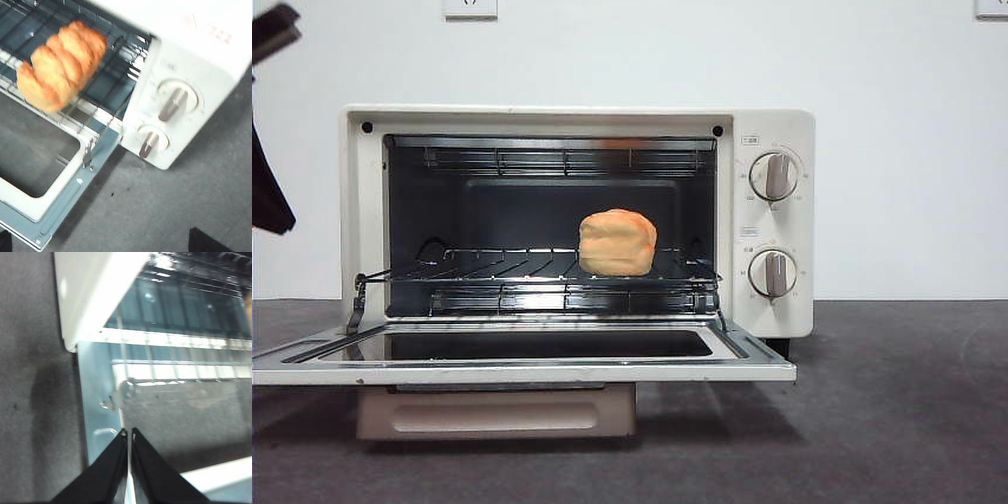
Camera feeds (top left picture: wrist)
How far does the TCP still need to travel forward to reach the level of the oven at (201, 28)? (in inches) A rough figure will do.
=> The oven at (201, 28): 6 in.
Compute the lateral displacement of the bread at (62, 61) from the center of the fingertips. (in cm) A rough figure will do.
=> Something like 4 cm to the left.
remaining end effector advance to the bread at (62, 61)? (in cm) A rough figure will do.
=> Approx. 23 cm.
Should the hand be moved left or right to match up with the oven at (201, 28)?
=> Confirmed: right.
